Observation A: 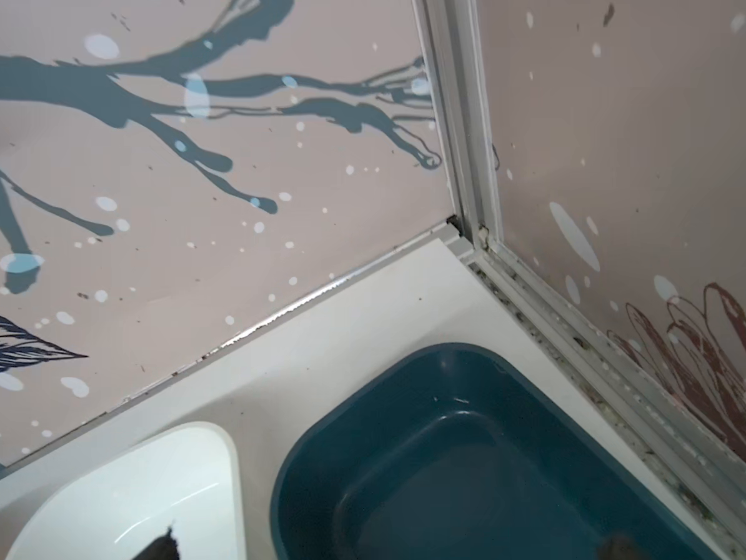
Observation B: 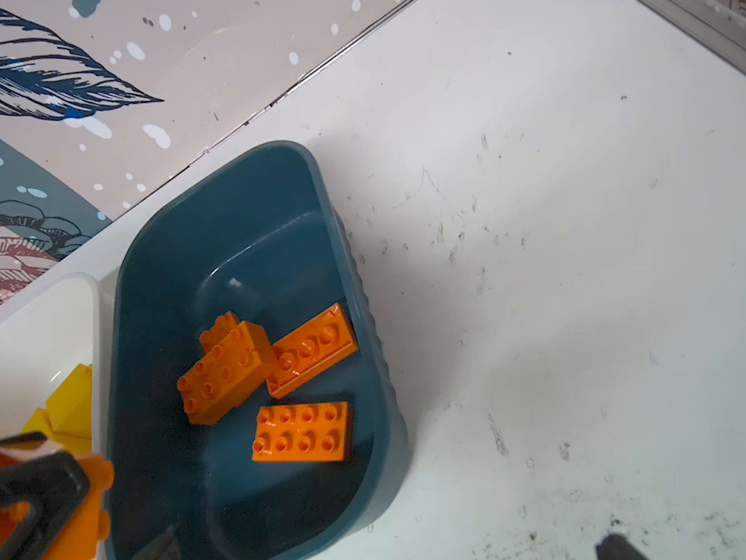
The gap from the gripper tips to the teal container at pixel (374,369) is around 10 cm.
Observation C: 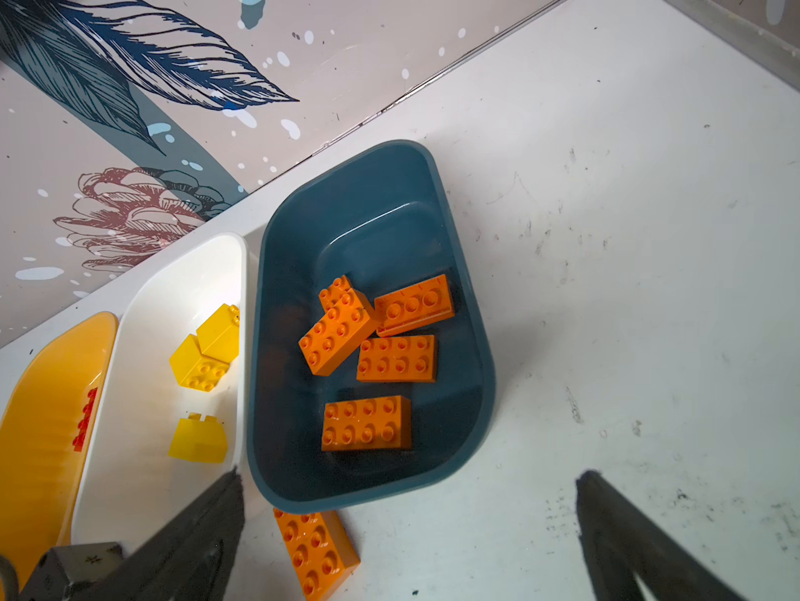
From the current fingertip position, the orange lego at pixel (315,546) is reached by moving 6 cm left, 14 cm down and 6 cm forward.
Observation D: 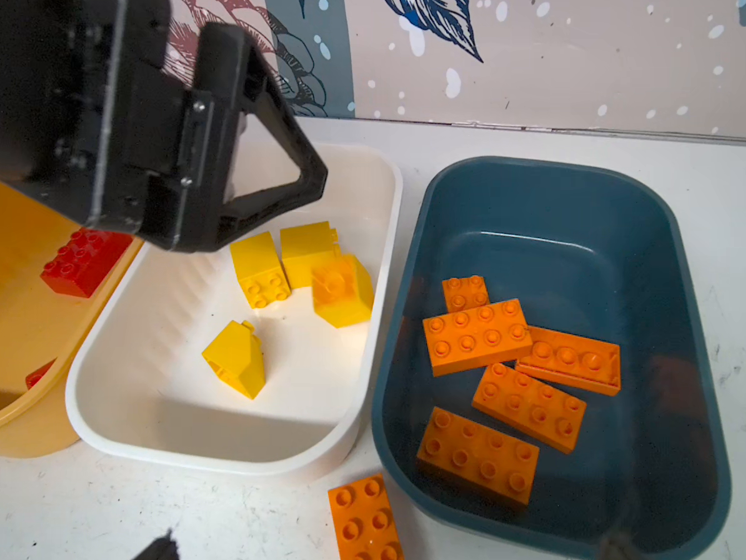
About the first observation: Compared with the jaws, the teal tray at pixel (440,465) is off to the right.
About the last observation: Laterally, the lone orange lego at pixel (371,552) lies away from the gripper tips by 1 cm left.
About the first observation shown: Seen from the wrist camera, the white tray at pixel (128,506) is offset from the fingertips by 19 cm left.
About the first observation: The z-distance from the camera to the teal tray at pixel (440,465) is 30 cm.
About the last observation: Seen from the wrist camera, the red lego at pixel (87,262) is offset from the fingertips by 24 cm left.
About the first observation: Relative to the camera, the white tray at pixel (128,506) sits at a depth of 31 cm.
